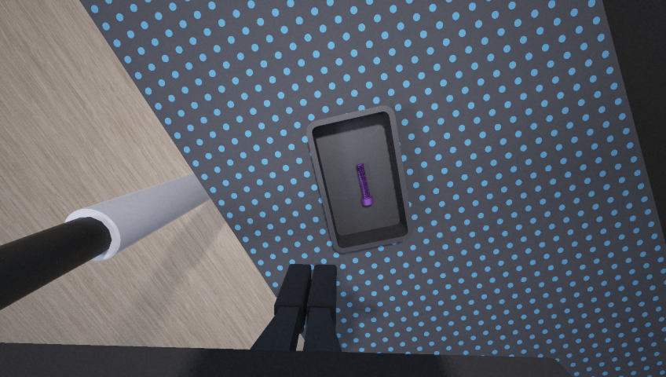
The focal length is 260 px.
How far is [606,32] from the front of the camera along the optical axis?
364 mm

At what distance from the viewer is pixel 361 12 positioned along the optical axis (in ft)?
1.178

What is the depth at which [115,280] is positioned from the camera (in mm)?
1402

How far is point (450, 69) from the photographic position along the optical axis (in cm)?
37.5

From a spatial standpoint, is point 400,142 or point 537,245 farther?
point 537,245

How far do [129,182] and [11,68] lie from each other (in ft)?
2.232

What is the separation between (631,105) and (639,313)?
1.250ft

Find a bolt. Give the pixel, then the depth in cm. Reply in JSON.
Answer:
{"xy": [364, 186], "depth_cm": 39.8}

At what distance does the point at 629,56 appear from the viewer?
450mm

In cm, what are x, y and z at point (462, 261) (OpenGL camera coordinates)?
(22.3, -12.5, -44.5)

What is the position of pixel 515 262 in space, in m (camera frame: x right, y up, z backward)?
(0.313, -0.127, -0.445)

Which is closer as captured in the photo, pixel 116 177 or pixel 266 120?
pixel 266 120

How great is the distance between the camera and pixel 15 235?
4.409 ft

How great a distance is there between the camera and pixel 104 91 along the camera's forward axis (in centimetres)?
118.1

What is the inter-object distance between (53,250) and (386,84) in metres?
0.494

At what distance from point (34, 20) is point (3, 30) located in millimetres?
149

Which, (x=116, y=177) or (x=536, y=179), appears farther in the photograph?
(x=116, y=177)

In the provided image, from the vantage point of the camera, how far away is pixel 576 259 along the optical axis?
1.456 ft
